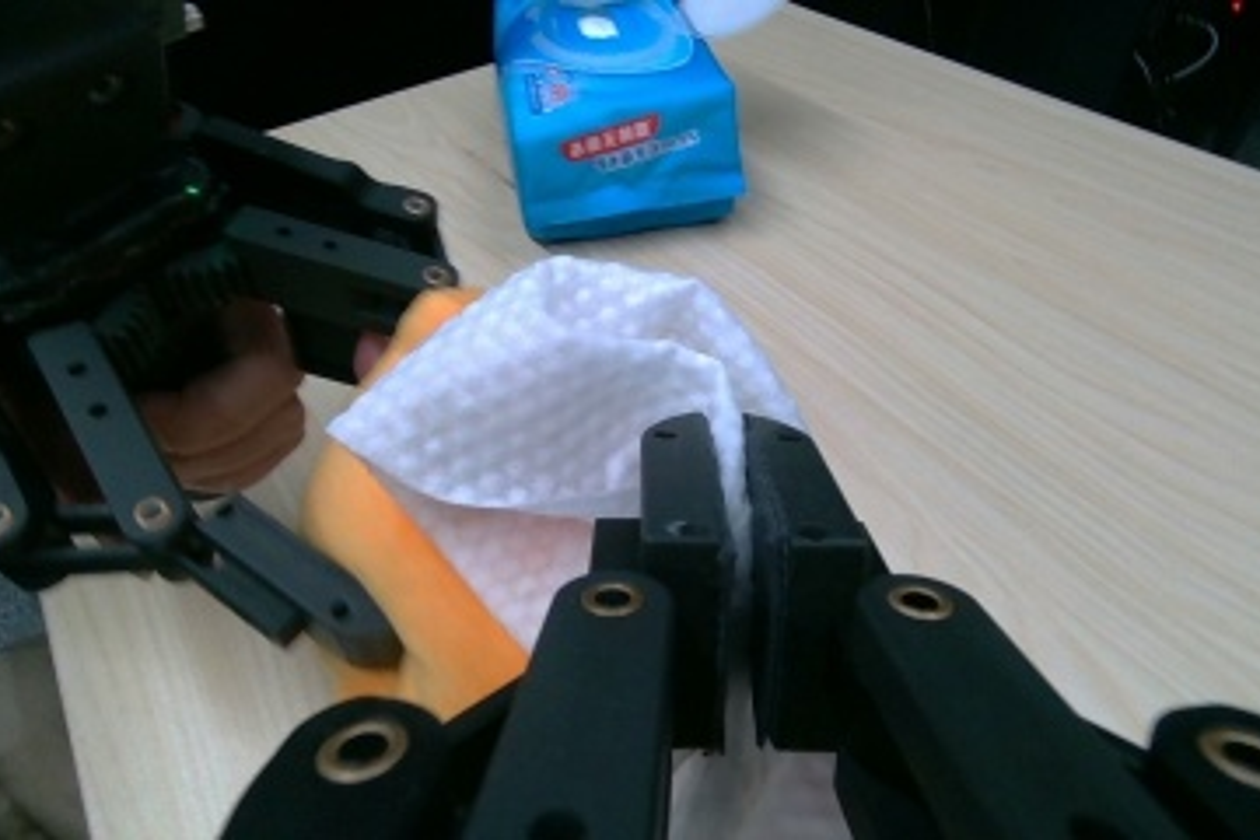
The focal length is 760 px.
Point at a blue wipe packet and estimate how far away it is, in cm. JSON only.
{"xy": [614, 113], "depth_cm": 35.4}
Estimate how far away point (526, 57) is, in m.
0.387
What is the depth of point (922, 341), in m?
0.330
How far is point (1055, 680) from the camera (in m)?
0.224
